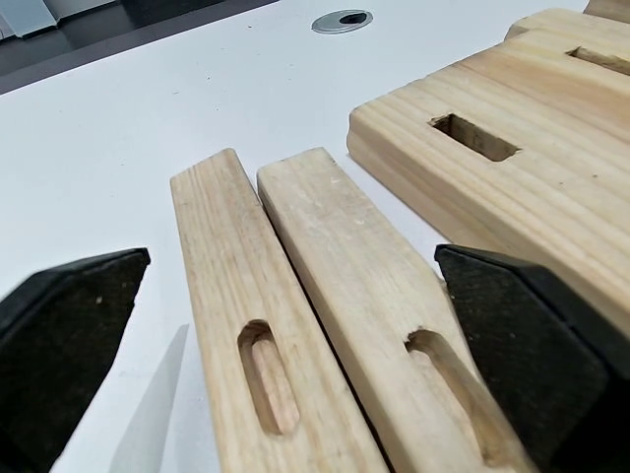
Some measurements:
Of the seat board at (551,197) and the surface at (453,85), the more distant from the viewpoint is the surface at (453,85).
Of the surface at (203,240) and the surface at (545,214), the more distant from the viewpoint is the surface at (203,240).
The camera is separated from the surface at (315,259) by 9.8 centimetres.
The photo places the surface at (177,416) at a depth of 9.5 centimetres.
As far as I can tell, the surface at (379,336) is 7.9 centimetres from the camera.
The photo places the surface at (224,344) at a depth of 8.4 centimetres.
